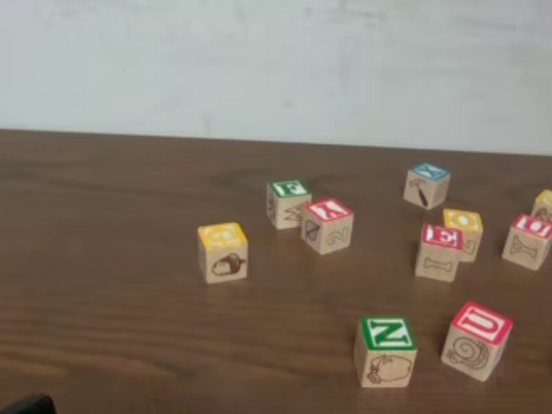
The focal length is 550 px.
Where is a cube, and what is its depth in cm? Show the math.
Position in the image: (479, 331)
Edges: (462, 371), (489, 311)
Span in pixels = √((489 - 462)² + (371 - 311)²) = 66 px
Actual span ≈ 4.0 cm
Depth = focal length · actual span / span in pixels = 550 · 4.0 / 66 = 33.3 cm
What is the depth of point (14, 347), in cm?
32.5
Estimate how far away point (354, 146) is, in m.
0.617
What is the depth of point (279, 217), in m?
0.451
